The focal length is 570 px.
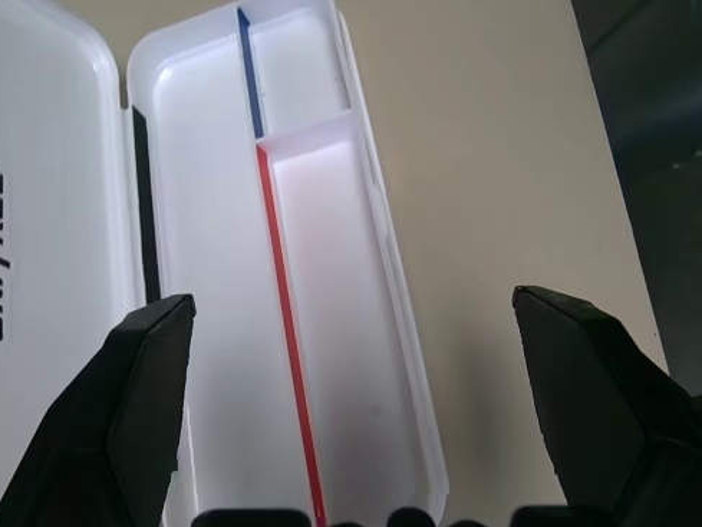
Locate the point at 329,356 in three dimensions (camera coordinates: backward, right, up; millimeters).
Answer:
(-179, -7, -30)

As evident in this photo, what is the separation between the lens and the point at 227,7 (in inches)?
8.60

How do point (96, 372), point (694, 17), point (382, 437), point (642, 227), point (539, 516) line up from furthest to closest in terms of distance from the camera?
point (642, 227)
point (694, 17)
point (382, 437)
point (96, 372)
point (539, 516)

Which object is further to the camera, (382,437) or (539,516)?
(382,437)

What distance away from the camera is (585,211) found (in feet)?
0.594

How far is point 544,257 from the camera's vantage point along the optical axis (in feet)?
0.589

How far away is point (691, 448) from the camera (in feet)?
0.247

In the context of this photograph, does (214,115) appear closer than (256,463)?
No

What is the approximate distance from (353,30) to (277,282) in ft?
0.338

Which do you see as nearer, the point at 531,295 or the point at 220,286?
the point at 531,295

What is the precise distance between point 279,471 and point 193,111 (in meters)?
0.137

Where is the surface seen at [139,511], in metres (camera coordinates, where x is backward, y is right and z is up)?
(-0.086, -0.033, -0.039)

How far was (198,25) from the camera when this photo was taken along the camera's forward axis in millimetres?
220

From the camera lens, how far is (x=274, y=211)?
19.8 cm

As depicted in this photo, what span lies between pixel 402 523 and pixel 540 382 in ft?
0.180

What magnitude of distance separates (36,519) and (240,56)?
0.189 m

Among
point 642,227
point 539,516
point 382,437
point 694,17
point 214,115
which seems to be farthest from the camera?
point 642,227

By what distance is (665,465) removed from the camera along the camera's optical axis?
0.077m

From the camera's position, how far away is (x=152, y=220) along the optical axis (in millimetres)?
204

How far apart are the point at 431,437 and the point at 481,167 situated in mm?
89

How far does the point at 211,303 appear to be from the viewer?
192 millimetres

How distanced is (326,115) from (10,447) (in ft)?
0.480

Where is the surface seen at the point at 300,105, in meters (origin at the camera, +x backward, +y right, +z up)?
(-0.212, -0.019, 0.058)
